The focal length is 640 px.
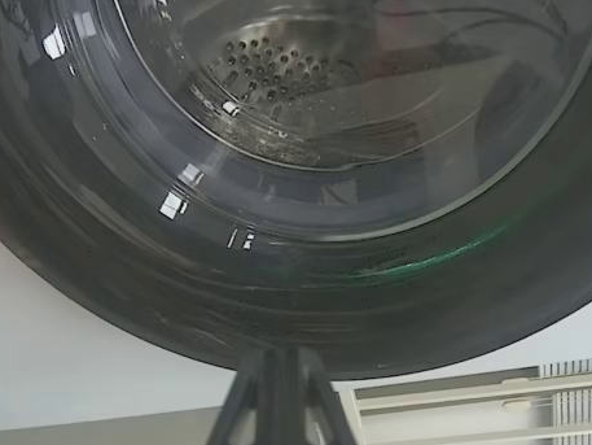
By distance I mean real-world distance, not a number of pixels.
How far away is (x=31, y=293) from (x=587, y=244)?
0.379 m

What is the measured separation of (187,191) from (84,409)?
233 mm

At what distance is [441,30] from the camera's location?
0.386 m

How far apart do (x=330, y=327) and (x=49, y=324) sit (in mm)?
222

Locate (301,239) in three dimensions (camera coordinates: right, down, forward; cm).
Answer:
(0.4, 1.1, 41.1)

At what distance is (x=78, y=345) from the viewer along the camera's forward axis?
487 mm

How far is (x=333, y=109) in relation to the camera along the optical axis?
0.418 metres

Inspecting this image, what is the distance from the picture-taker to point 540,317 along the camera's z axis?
39.1cm

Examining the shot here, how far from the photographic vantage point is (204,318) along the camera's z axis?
0.416m

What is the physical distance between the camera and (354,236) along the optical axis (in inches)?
15.95

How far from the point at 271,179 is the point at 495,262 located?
0.509 ft

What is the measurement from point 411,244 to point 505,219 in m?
0.057

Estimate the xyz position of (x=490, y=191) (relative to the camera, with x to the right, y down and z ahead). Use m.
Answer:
(0.116, -0.018, 0.384)

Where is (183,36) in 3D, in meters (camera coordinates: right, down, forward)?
(-0.070, -0.115, 0.399)

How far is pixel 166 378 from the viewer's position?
1.643ft

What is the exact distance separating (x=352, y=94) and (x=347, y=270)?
0.113 metres

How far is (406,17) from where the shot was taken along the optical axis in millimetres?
386

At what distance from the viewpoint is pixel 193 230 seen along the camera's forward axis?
406 mm
